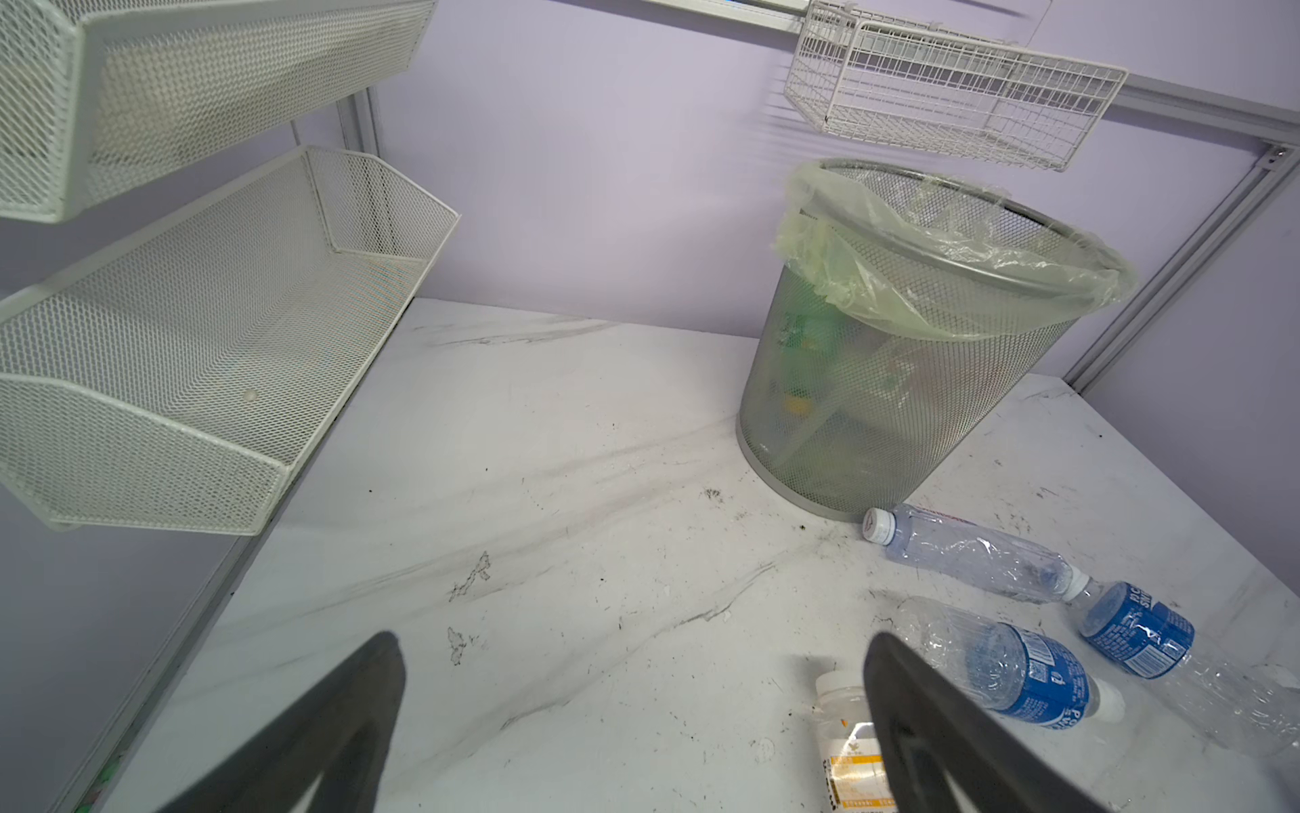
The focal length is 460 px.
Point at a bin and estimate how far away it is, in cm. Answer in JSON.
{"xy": [936, 283], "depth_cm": 31.8}
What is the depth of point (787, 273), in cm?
43.7
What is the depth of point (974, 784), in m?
0.067
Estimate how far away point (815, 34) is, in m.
0.503
